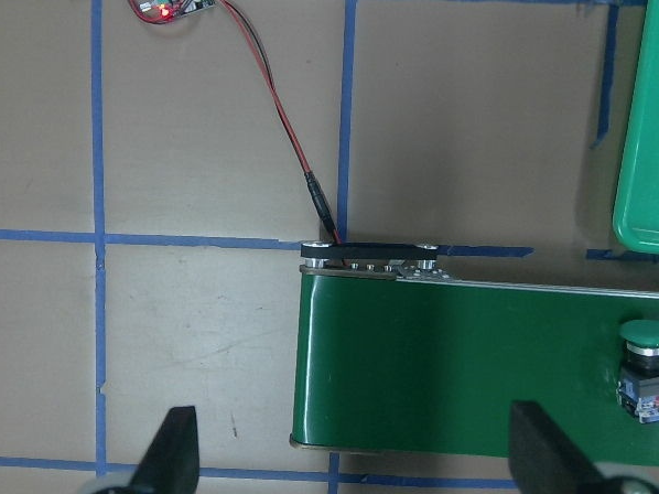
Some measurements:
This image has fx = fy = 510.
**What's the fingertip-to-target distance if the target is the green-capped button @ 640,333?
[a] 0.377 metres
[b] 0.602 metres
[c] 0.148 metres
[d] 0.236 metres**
a

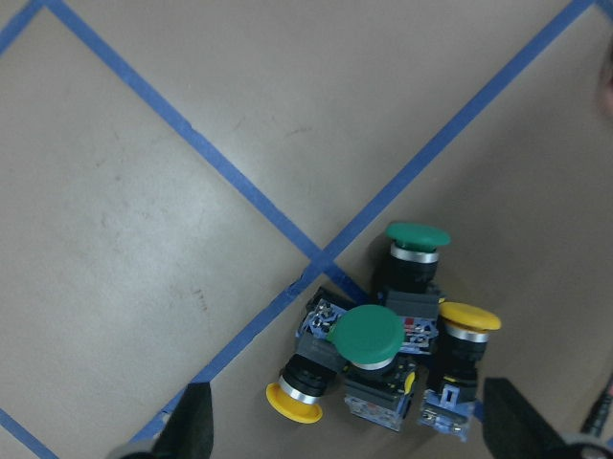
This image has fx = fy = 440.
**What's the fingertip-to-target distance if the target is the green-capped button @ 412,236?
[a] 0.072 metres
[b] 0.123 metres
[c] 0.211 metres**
b

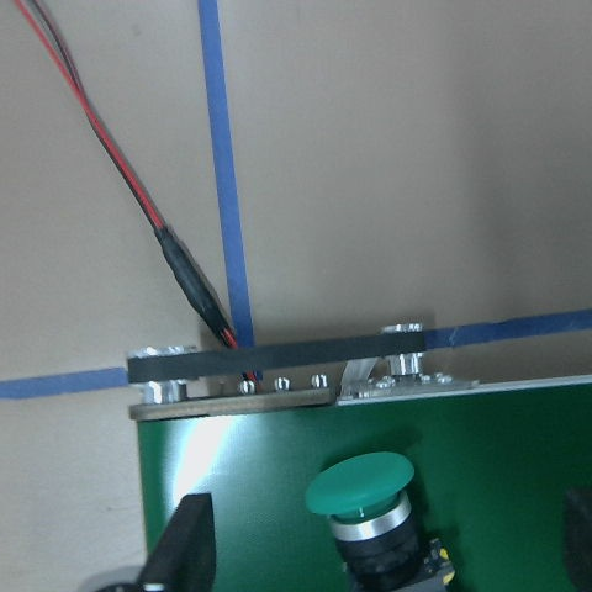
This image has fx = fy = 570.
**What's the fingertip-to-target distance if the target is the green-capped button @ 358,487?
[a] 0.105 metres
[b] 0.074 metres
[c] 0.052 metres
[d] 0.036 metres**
c

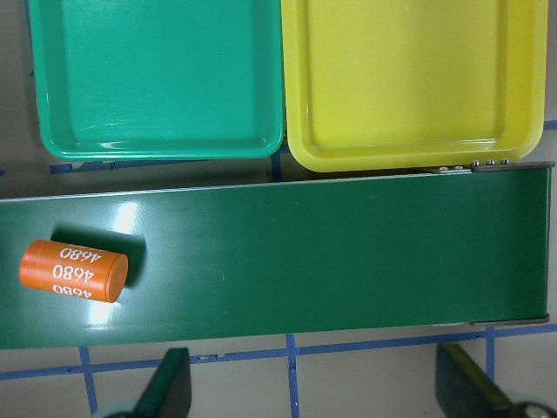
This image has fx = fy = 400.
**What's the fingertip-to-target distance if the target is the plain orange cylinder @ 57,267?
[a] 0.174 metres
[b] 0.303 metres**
b

